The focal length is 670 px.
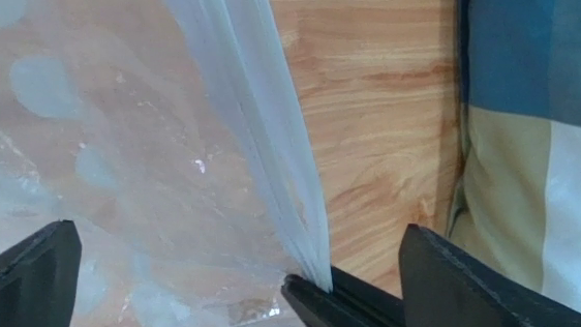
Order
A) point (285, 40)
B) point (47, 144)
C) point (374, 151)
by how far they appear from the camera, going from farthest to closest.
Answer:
point (374, 151)
point (285, 40)
point (47, 144)

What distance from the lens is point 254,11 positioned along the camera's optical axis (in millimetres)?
171

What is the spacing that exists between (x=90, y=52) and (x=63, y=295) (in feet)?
0.79

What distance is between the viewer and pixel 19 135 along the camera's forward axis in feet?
1.08

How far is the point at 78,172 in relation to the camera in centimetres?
35.0

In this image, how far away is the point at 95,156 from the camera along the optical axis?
1.153ft

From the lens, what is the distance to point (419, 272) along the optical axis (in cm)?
13.3

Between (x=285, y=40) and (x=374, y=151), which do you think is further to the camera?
(x=374, y=151)

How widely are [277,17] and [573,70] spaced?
0.27m

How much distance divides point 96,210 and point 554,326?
30.2 centimetres

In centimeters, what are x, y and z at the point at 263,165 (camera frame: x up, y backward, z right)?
(0.0, -19.5, -0.8)

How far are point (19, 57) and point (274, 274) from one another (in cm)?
18.0

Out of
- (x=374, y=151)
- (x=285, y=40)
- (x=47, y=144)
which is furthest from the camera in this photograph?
(x=374, y=151)

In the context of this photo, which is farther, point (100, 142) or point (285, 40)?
point (285, 40)

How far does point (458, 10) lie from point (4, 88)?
45.3 cm

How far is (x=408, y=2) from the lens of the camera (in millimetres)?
585

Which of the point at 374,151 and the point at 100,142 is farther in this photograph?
the point at 374,151

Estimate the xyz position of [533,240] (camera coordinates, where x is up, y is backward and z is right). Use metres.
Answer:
(-0.070, -0.631, 0.220)

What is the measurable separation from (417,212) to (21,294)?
0.57 meters

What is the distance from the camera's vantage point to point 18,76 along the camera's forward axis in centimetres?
32.4

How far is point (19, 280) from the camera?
105 mm

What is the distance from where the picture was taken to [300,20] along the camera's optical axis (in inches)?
19.03

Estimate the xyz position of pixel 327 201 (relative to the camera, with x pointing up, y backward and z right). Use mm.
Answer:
(-30, -545, 28)
